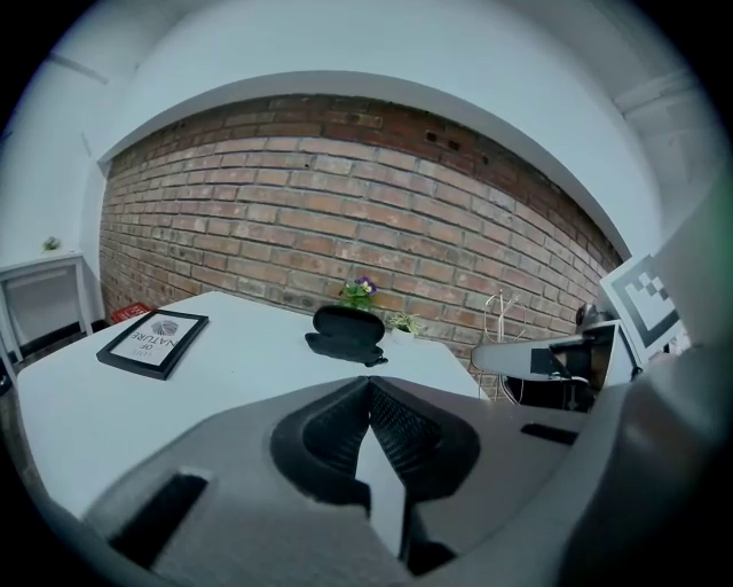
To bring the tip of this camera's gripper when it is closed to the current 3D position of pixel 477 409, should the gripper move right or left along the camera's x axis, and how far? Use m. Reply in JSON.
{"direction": "right", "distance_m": 0.036}

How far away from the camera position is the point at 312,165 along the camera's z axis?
429 mm

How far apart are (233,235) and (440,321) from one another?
2.378 feet

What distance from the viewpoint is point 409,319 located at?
454 millimetres

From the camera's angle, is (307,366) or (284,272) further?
(284,272)

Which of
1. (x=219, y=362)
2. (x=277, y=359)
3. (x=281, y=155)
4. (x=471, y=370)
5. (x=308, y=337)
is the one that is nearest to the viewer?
(x=219, y=362)

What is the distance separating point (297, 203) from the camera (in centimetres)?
45.1

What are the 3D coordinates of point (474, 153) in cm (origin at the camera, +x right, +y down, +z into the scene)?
(34.8, -45.1, 41.4)

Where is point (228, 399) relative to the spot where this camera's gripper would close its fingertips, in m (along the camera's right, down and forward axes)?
(-0.196, 0.093, 0.065)

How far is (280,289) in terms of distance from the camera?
498mm

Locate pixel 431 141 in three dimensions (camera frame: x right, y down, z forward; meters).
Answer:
(0.197, -0.462, 0.411)

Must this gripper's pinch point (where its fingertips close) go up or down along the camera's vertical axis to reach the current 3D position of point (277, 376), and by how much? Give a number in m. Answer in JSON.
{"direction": "down", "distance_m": 0.086}

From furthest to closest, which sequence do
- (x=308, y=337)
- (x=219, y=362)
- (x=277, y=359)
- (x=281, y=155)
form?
(x=281, y=155) > (x=308, y=337) > (x=277, y=359) > (x=219, y=362)

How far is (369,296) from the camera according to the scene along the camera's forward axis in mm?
425

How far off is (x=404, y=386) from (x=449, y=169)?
59.2cm

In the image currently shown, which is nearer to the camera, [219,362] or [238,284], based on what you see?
[219,362]

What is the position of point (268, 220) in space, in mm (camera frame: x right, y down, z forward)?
(-296, -216, 459)

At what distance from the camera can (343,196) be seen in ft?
1.471

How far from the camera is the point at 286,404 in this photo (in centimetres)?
6.2

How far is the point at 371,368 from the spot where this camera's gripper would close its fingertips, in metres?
0.244

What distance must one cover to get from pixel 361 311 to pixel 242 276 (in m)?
0.414

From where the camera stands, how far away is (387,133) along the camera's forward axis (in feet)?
1.339

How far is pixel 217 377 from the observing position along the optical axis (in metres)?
0.198

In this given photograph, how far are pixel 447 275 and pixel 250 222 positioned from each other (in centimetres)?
62.9

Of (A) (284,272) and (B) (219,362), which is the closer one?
(B) (219,362)

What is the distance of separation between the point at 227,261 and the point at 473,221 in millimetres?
800

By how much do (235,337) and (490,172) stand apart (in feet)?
2.773
